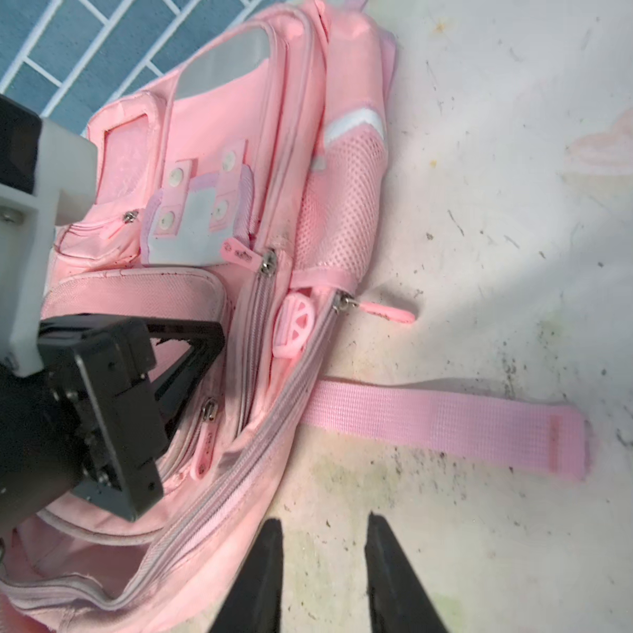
How far forward, along the gripper's axis, is the pale pink fabric backpack near [227, 229] from the tips of the jaws? Report lengths in centimeters. Answer in a sentence.
Answer:
In the gripper's forward direction, the gap from the tips to the pale pink fabric backpack near [227, 229] measures 15.1 centimeters.
lateral/vertical alignment correction for the pale pink fabric backpack near [227, 229]
Report lengths in centimeters. Answer in a sentence.
Answer:
For the TCP to aim directly at the pale pink fabric backpack near [227, 229], the required in-plane correction is 5.4 centimeters to the left and 4.2 centimeters up.
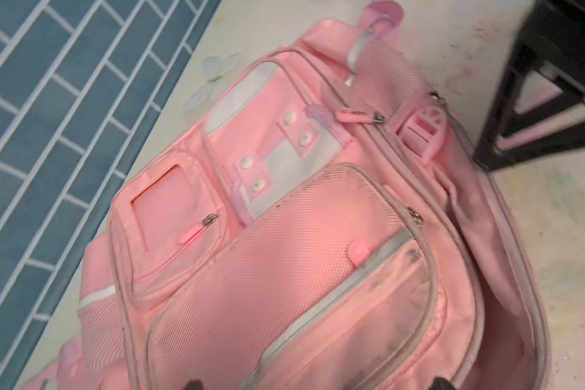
How far forward, along the gripper's axis, is the backpack near [306, 269] from the tips of the jaws? Report lengths in centimeters. Answer in a sentence.
Answer:
In the gripper's forward direction, the gap from the tips to the backpack near [306, 269] measures 10.3 centimeters.
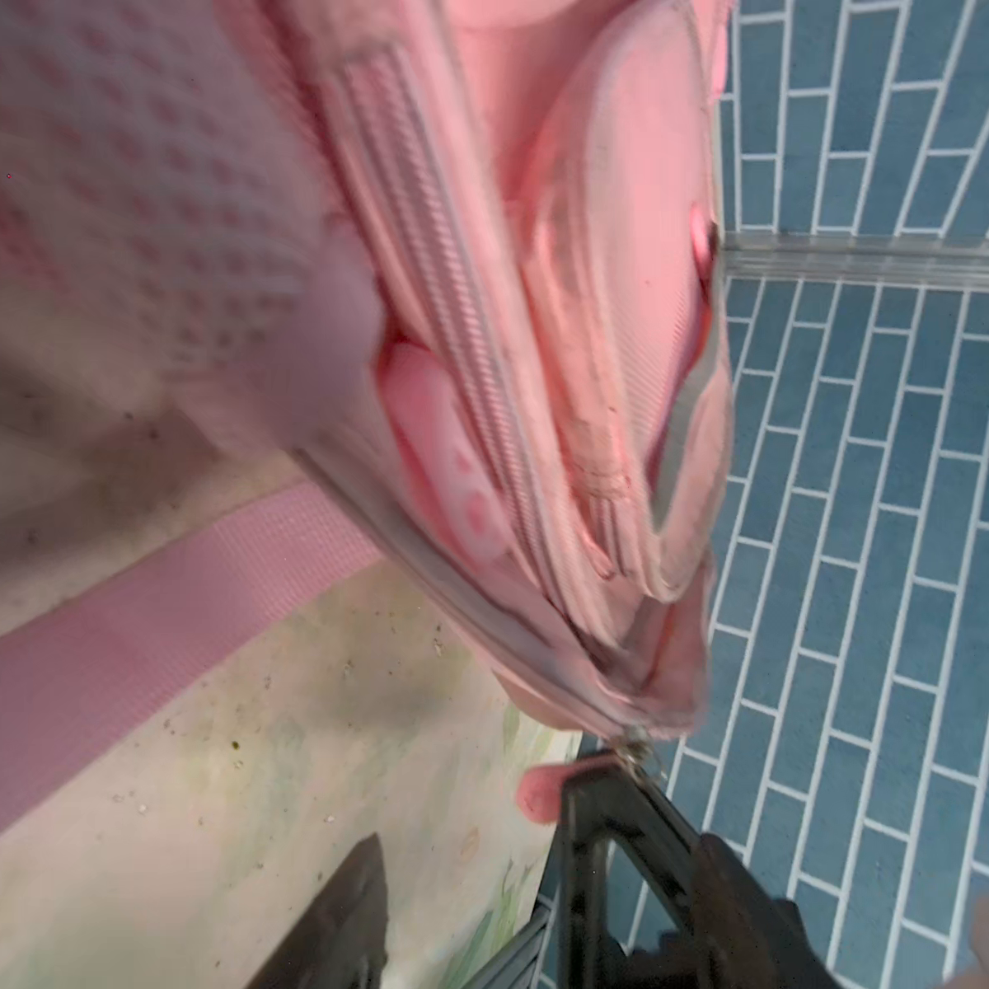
How far forward, along the gripper's axis, is the pale pink fabric backpack near [503, 417] from the tips of the jaws? Report lengths in centimeters. Answer in a sentence.
Answer:
In the gripper's forward direction, the gap from the tips to the pale pink fabric backpack near [503, 417] measures 2.9 centimeters.
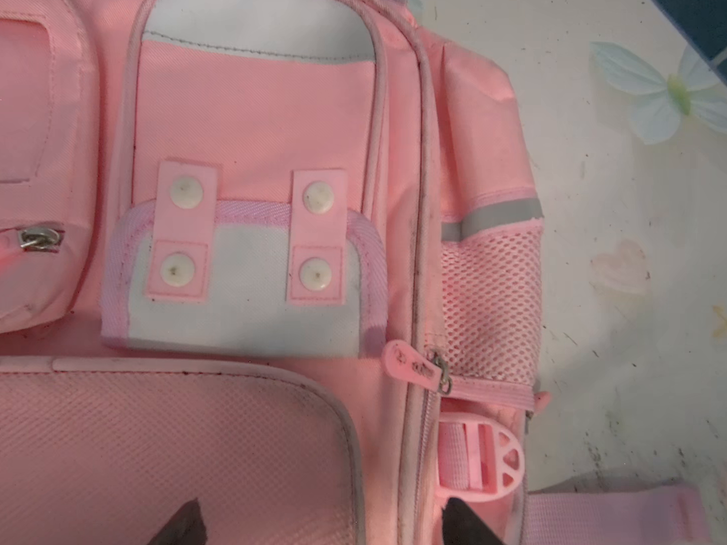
How far forward, along the gripper's axis, is the pale pink fabric backpack near [244, 327] from the tips of the jaws? Report lengths in centimeters. Answer in a sentence.
Answer:
In the gripper's forward direction, the gap from the tips to the pale pink fabric backpack near [244, 327] measures 4.8 centimeters.
